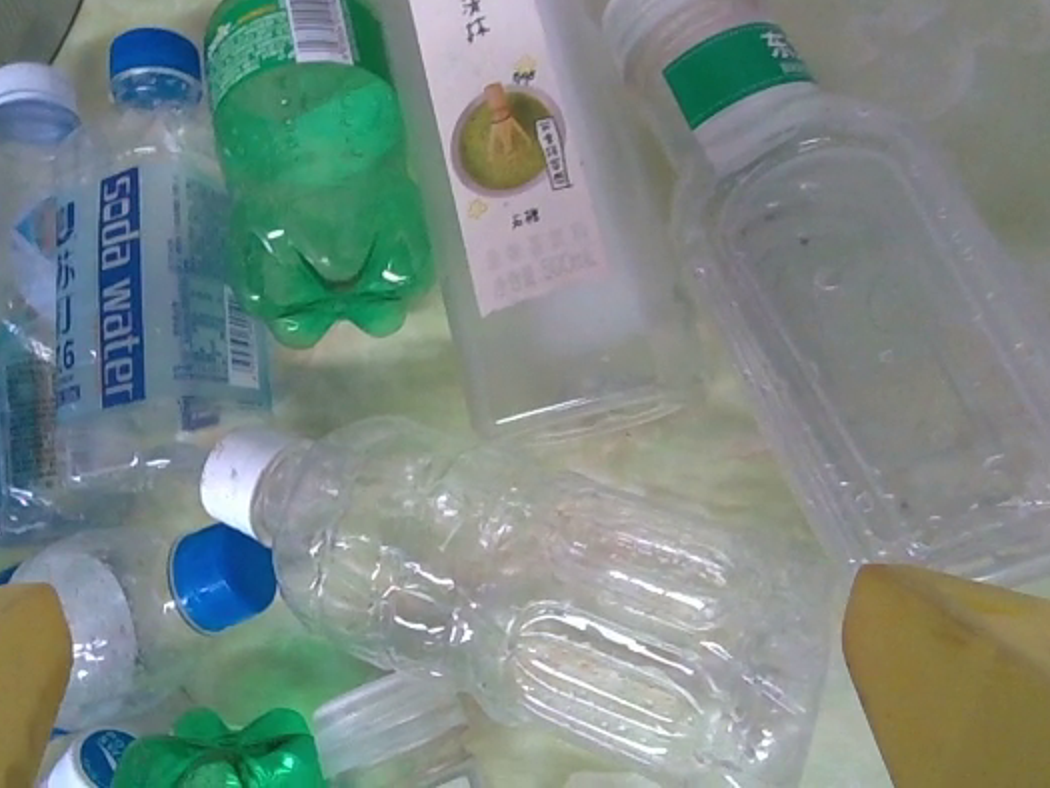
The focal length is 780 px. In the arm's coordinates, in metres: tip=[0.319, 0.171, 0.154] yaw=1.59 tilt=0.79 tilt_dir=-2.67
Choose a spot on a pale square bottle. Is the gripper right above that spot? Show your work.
Pale square bottle: at (907, 369)
Spot straight below the gripper: (621, 565)
Gap right in the image ≈ 0.062 m
Gap up in the image ≈ 0.037 m
Image right, in the arm's axes = (cos(yaw), sin(yaw)) = (cos(1.59), sin(1.59)) = (-0.019, 1.000)
Image up, in the arm's axes = (-sin(yaw), cos(yaw)) = (-1.000, -0.019)
Move = gap right * image right + gap up * image up = 0.062 * (-0.019, 1.000) + 0.037 * (-1.000, -0.019) = (-0.038, 0.061) m
New position = tip + move = (0.319, 0.171) + (-0.038, 0.061) = (0.281, 0.232) m
Distance to move = sqrt((-0.038)^2 + 0.061^2) = 0.072 m
Lined up (within 0.02 m)? 0.072 >= 0.02, so no
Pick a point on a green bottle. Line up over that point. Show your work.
Green bottle: at (329, 243)
Spot straight below the gripper: (621, 565)
Gap right in the image ≈ -0.068 m
Gap up in the image ≈ 0.083 m
Image right, in the arm's axes = (cos(yaw), sin(yaw)) = (cos(1.59), sin(1.59)) = (-0.019, 1.000)
Image up, in the arm's axes = (-sin(yaw), cos(yaw)) = (-1.000, -0.019)
Move = gap right * image right + gap up * image up = -0.068 * (-0.019, 1.000) + 0.083 * (-1.000, -0.019) = (-0.082, -0.070) m
New position = tip + move = (0.319, 0.171) + (-0.082, -0.070) = (0.237, 0.101) m
Distance to move = sqrt((-0.082)^2 + (-0.070)^2) = 0.108 m
Already lined up (within 0.02 m)? 0.108 >= 0.02, so no
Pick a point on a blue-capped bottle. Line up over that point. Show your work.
Blue-capped bottle: at (161, 353)
Spot straight below the gripper: (621, 565)
Gap right in the image ≈ -0.126 m
Gap up in the image ≈ 0.058 m
Image right, in the arm's axes = (cos(yaw), sin(yaw)) = (cos(1.59), sin(1.59)) = (-0.019, 1.000)
Image up, in the arm's axes = (-sin(yaw), cos(yaw)) = (-1.000, -0.019)
Move = gap right * image right + gap up * image up = -0.126 * (-0.019, 1.000) + 0.058 * (-1.000, -0.019) = (-0.056, -0.127) m
New position = tip + move = (0.319, 0.171) + (-0.056, -0.127) = (0.263, 0.044) m
Distance to move = sqrt((-0.056)^2 + (-0.127)^2) = 0.139 m
Already lined up (within 0.02 m)? 0.139 >= 0.02, so no
